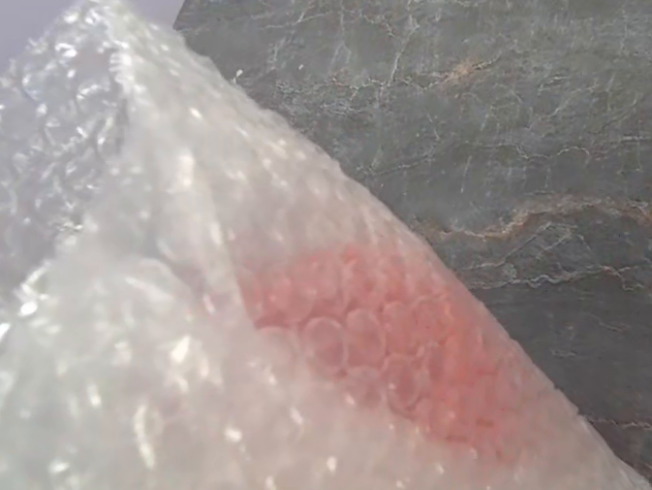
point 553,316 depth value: 317 millimeters.
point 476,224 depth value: 368 millimeters.
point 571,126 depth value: 341 millimeters.
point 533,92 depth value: 366 millimeters.
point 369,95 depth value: 466 millimeters.
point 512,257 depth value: 344 millimeters.
